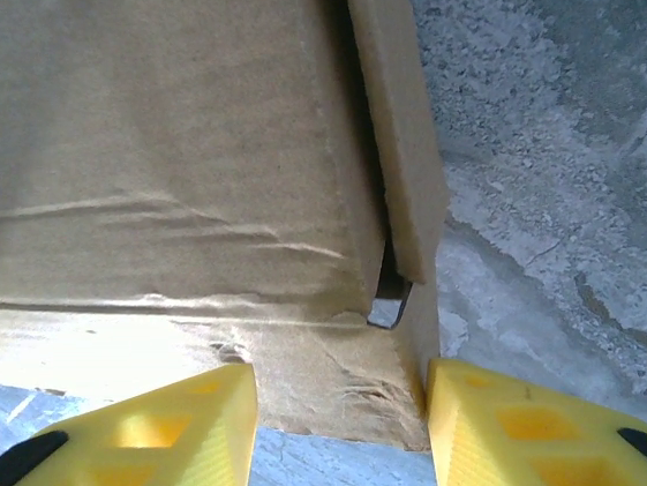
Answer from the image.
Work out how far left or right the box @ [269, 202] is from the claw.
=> Left by 1.3cm.
